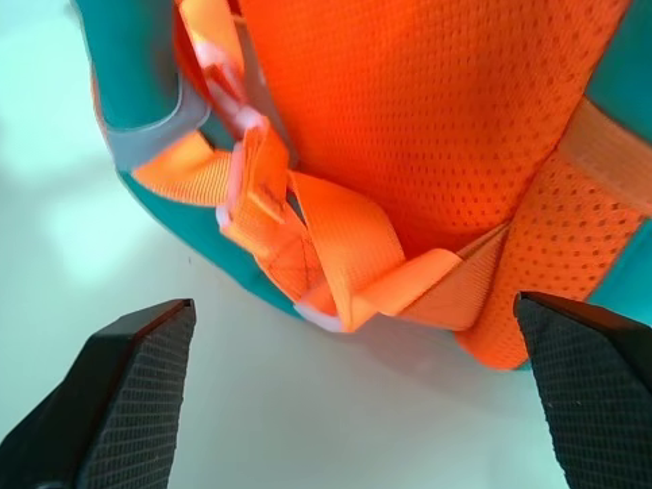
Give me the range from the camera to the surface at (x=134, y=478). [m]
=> 0.068
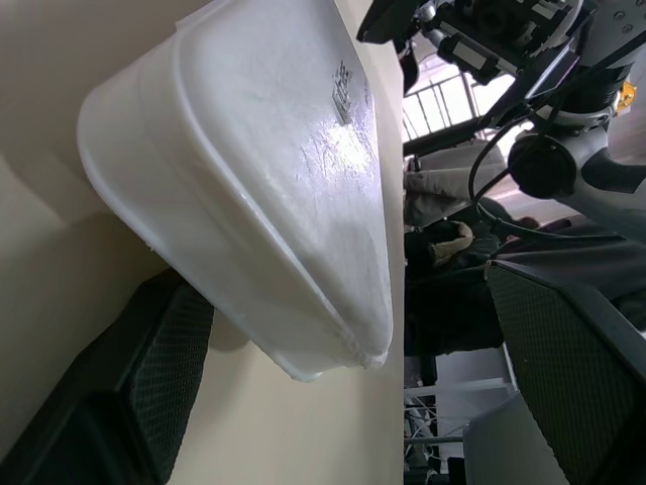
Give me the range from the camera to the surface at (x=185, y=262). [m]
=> 0.067
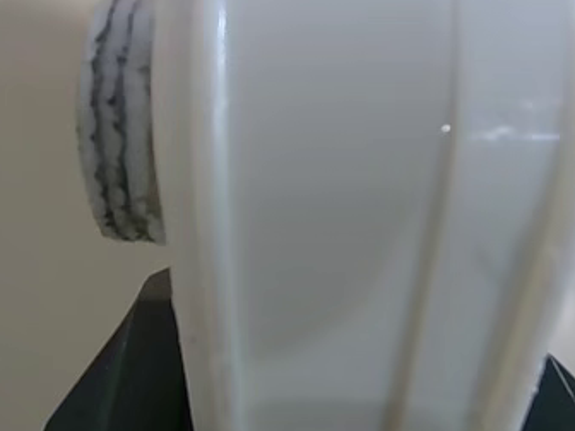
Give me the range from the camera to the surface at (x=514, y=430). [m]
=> 0.059
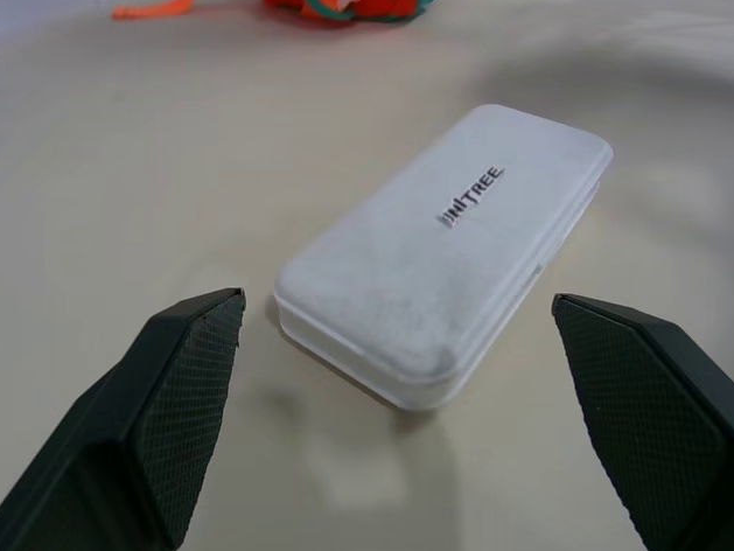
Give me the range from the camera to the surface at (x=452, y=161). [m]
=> 0.217
